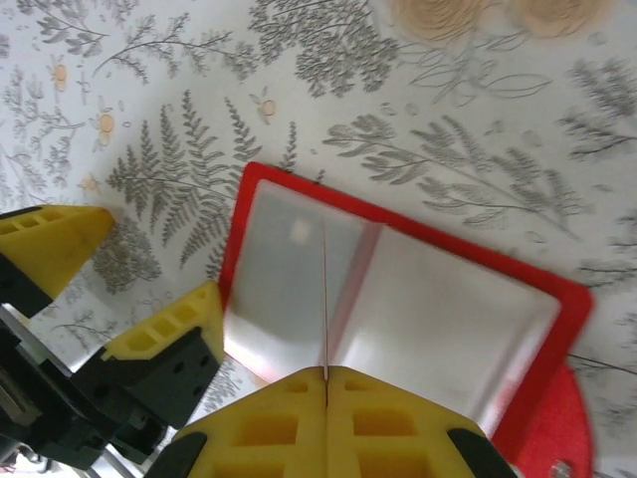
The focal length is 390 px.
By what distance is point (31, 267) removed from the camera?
8.56 inches

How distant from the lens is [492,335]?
15.6 cm

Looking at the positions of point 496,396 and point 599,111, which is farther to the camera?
point 496,396

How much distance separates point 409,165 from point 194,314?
0.391 feet

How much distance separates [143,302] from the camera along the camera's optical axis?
9.99 inches

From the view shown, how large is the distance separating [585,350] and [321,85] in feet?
0.505

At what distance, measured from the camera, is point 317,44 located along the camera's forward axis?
0.178 m

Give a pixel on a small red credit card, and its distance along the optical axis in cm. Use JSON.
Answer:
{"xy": [326, 299], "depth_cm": 18.4}

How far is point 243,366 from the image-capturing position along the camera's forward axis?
22.2 centimetres

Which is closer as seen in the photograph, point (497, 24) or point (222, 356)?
point (497, 24)

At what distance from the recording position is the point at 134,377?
15.0 cm

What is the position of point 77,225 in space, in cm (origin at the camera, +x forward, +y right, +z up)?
(23.0, -14.6, 0.8)

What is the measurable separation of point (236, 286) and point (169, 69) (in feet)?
0.423

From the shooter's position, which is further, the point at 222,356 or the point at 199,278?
the point at 199,278

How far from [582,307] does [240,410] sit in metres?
0.132

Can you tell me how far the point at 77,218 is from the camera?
229 millimetres

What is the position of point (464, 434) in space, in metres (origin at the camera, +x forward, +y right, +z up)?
(0.062, 0.023, -0.031)

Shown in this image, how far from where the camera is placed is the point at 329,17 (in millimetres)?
173
